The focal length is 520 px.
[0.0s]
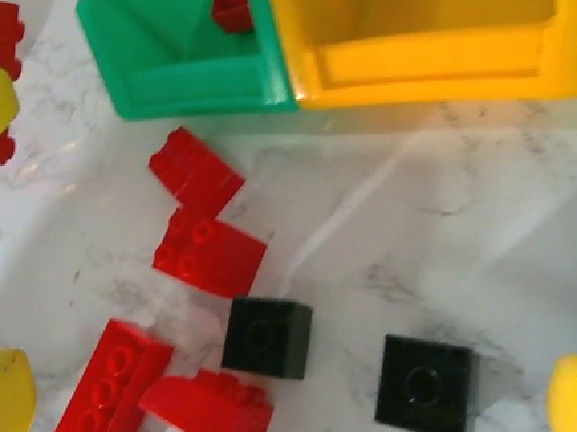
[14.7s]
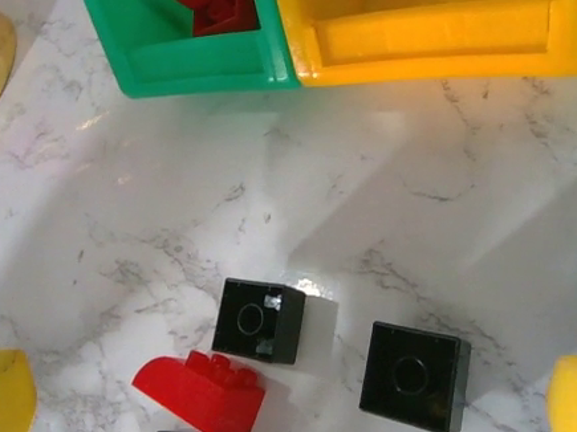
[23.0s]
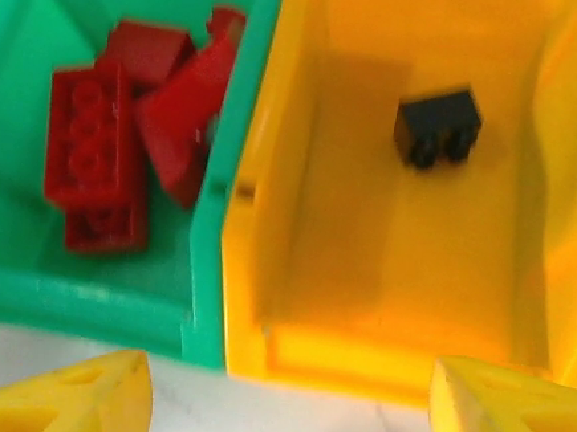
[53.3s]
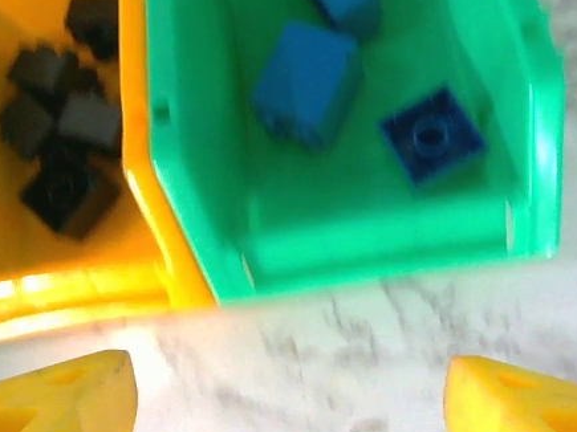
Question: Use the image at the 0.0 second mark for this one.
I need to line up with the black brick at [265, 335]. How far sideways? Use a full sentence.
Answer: The lateral shift required before the jaws line up with the black brick at [265, 335] is 11 mm left.

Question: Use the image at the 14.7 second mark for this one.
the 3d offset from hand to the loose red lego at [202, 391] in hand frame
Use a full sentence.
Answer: Reaching the loose red lego at [202, 391] means the fingers travel 36 mm left, 93 mm down and 85 mm forward.

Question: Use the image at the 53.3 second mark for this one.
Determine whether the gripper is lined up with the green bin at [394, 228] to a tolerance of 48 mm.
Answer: yep

